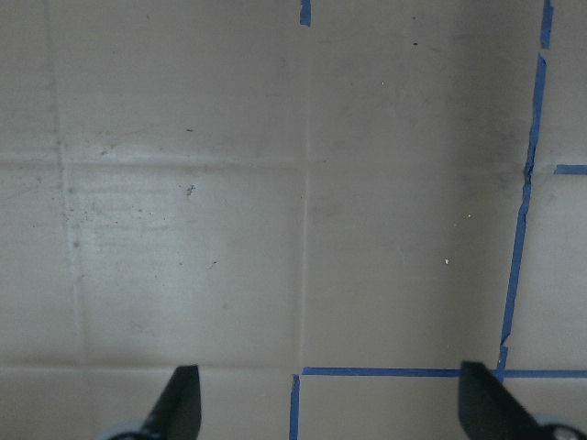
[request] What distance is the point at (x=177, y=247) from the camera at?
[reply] Approx. 0.459 m.
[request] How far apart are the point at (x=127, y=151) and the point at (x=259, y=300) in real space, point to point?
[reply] Approx. 0.210 m.
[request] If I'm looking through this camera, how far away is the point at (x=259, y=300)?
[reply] Approx. 0.473 m.
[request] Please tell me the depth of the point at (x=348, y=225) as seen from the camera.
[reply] Approx. 0.454 m.
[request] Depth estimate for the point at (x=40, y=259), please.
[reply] Approx. 0.460 m.
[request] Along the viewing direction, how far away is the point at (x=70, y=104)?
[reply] Approx. 0.425 m.
